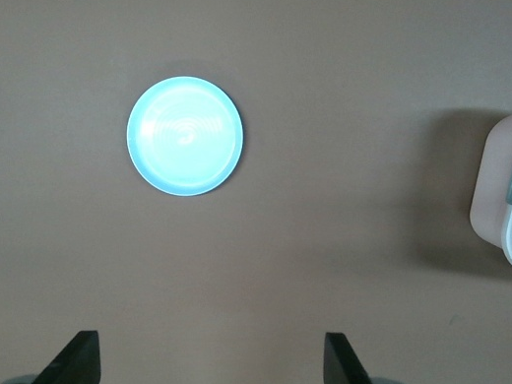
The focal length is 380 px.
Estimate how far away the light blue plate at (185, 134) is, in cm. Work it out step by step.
True span ≈ 18.5 cm
Edges: (185, 77), (185, 195)
Span in the image = 195 − 77 = 118 px
Distance from the camera = focal length × true span ÷ span in the image = 380 × 18.5 ÷ 118 = 59.6 cm
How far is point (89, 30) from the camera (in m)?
0.60
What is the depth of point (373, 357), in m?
0.65
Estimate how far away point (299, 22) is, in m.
0.58
